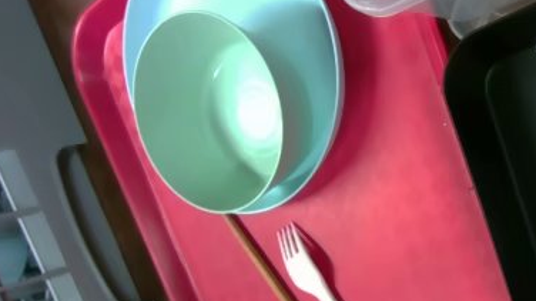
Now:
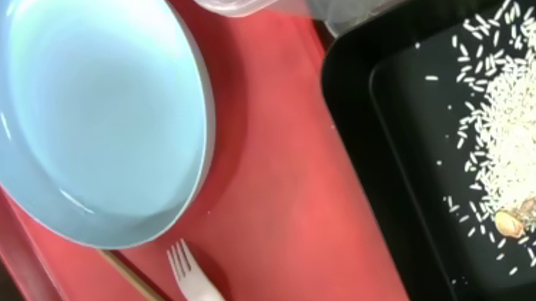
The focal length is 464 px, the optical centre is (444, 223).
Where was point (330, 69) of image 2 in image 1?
[452, 68]
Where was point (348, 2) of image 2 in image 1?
[472, 1]
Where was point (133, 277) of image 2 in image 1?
[245, 254]
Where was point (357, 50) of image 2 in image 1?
[476, 50]
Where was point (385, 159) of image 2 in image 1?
[496, 159]
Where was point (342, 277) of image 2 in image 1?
[441, 272]
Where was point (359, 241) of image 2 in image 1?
[461, 239]
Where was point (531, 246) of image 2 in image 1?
out of view
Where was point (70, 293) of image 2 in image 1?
[190, 263]
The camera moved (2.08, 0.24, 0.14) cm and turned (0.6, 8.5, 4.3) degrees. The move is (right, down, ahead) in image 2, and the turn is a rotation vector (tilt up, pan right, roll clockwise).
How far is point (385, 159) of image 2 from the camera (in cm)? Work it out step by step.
In image 1: (496, 159)
Lens distortion: small
Corrected for the turn = (496, 159) rotated by (-0.6, -8.5, -4.3) degrees = (422, 163)
Shift in x = 422 - 385 = 37 px
Pixels from centre = 422 - 444 = -22 px
Depth = (focal length × move right - pixels from centre × move ahead) / shift = (464 × 2.08 - (-22) × 0.14) / 37 = (965.12 - (-3.08)) / 37 = 968.2 / 37 = 26.2 cm
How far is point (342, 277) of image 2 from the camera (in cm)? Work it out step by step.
In image 1: (441, 272)
Lens distortion: small
Corrected for the turn = (441, 272) rotated by (-0.6, -8.5, -4.3) degrees = (376, 280)
Shift in x = 376 - 342 = 34 px
Pixels from centre = 376 - 444 = -68 px
Depth = (focal length × move right - pixels from centre × move ahead) / shift = (464 × 2.08 - (-68) × 0.14) / 34 = (965.12 - (-9.52)) / 34 = 974.64 / 34 = 28.7 cm
